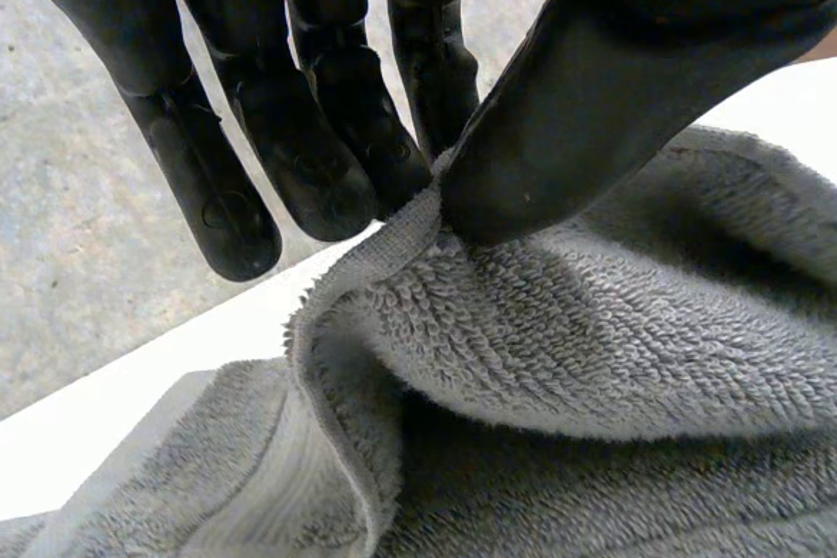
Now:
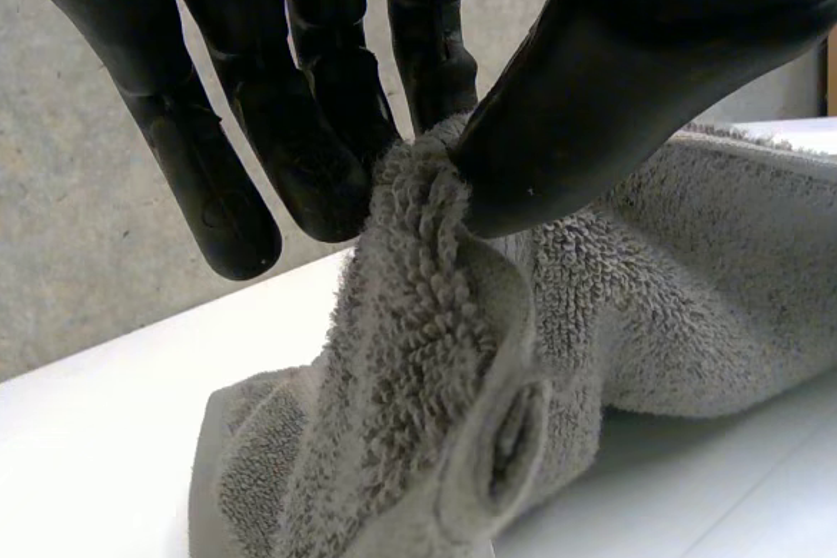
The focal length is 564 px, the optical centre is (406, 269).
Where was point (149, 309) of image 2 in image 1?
[91, 357]
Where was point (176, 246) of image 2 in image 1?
[110, 290]
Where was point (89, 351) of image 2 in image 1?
[32, 407]
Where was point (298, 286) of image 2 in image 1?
[239, 314]
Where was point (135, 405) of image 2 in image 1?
[70, 461]
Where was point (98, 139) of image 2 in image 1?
[10, 193]
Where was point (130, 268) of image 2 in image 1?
[65, 318]
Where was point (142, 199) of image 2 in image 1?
[66, 247]
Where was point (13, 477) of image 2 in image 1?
out of view
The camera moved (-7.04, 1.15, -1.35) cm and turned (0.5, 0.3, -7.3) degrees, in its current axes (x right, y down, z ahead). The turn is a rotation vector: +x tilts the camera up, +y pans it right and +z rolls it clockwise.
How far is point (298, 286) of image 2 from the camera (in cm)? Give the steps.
In image 1: (239, 314)
Lens distortion: small
Without the rotation = (239, 314) rotated by (-0.5, -0.3, 7.3) degrees = (231, 297)
Shift in x = 231 − 298 = -67 px
Pixels from centre = 231 − 406 = -175 px
Depth = (focal length × move right − pixels from centre × move ahead) / shift = (564 × (-7.04) − (-175) × (-1.35)) / (-67) = (-3970.56 − 236.25) / (-67) = -4206.81 / (-67) = 62.8 cm
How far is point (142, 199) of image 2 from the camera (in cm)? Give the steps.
In image 1: (66, 247)
Lens distortion: small
Without the rotation = (66, 247) rotated by (-0.5, -0.3, 7.3) degrees = (67, 209)
Shift in x = 67 − 142 = -75 px
Pixels from centre = 67 − 406 = -339 px
Depth = (focal length × move right − pixels from centre × move ahead) / shift = (564 × (-7.04) − (-339) × (-1.35)) / (-75) = (-3970.56 − 457.65) / (-75) = -4428.21 / (-75) = 59.0 cm
